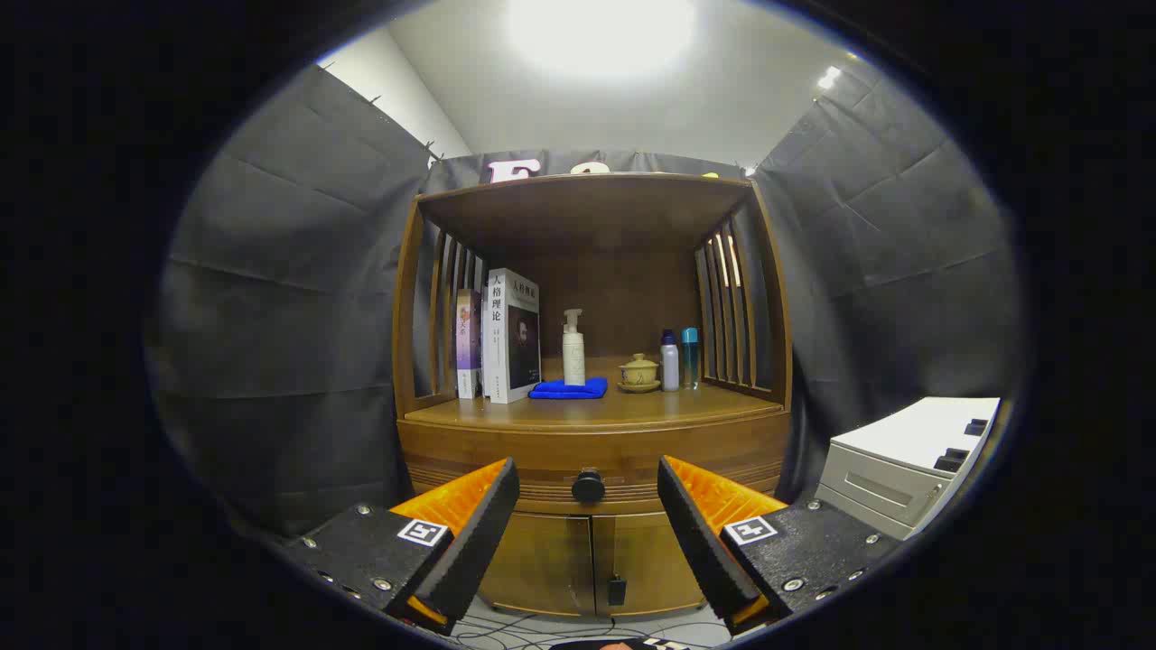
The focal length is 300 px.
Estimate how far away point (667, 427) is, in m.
0.33
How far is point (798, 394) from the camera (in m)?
0.97
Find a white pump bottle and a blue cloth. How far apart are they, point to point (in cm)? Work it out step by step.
White pump bottle: pixel (572, 339), depth ~ 59.5 cm
Blue cloth: pixel (552, 389), depth ~ 53.8 cm
Offset across the image ~ 11.0 cm
Depth offset = 59.5 - 53.8 = 5.7 cm
Total distance = sqrt(offset across the image**2 + depth offset**2) = sqrt(11.0**2 + 5.7**2) = 12.4 cm
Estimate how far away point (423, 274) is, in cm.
101.3
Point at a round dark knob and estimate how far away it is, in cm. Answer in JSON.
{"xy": [588, 488], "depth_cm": 28.7}
